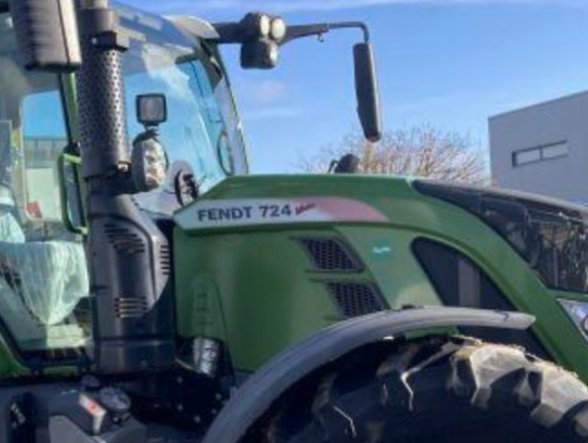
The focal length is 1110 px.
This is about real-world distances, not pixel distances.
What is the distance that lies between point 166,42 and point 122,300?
4.05 feet

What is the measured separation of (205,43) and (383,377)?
209cm

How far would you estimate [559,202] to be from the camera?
373cm

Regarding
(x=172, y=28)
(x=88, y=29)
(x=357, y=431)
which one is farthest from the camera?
(x=172, y=28)

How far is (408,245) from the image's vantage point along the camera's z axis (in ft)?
11.9

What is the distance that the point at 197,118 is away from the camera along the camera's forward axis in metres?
4.47

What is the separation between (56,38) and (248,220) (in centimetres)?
98

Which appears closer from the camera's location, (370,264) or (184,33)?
(370,264)

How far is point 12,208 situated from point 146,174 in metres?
0.69

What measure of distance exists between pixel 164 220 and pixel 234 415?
3.49 feet

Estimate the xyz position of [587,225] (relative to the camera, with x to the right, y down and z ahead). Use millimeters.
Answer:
(939, 15, 3670)

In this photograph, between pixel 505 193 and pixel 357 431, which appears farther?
pixel 505 193

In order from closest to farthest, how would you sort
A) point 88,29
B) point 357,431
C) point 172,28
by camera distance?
1. point 357,431
2. point 88,29
3. point 172,28

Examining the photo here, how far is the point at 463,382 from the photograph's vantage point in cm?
308

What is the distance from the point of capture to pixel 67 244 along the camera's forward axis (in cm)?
395

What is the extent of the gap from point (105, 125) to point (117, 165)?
135mm

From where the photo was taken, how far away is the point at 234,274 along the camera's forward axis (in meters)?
3.81

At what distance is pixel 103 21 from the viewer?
11.7 ft

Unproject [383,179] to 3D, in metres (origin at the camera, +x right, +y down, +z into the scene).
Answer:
(0.29, -0.14, 3.72)

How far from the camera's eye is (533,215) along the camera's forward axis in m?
3.64

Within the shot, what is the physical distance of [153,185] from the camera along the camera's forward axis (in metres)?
3.63

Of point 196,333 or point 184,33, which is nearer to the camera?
point 196,333

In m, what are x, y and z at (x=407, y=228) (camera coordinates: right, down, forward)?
(0.36, 0.02, 3.64)
